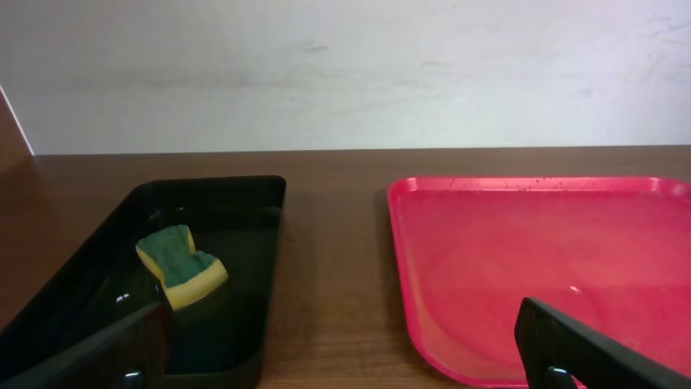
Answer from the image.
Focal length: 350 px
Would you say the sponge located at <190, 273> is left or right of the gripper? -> To reach the sponge located at <190, 273>, the hand has to go left.
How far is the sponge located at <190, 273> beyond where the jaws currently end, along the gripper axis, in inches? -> Along where the gripper points, the separation between its tips and the sponge located at <190, 273> is 7.2 inches.
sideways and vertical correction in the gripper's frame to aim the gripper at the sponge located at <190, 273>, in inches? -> To line the gripper up with the sponge located at <190, 273> in its own frame, it should move 5.6 inches to the left and 5.2 inches down.
